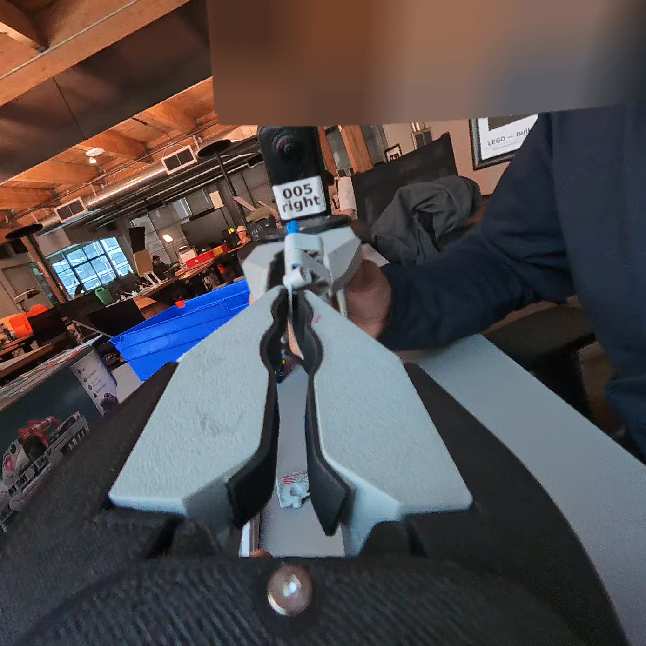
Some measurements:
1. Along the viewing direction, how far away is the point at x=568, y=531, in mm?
63 millimetres
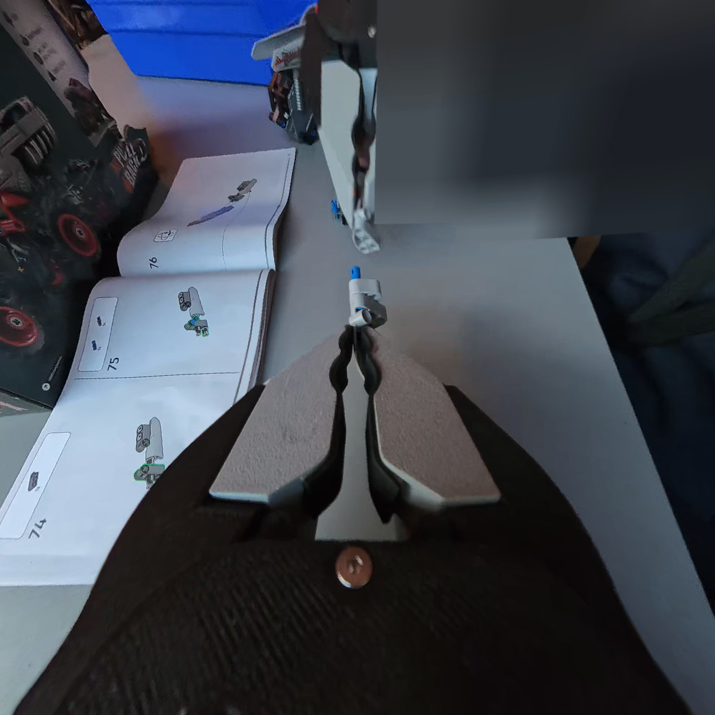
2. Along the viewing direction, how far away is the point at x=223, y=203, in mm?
291 millimetres
